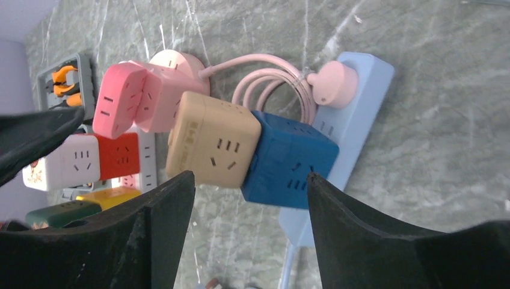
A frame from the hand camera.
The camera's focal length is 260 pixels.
Tallying items from right to left across the image, does the blue cube located at (x=296, y=152) get tallied before the beige cube adapter?
yes
Would a block dropped immediately to the image-left of the blue cube located at (x=296, y=152) crowd the space between the blue cube located at (x=296, y=152) and the beige cube adapter?
yes
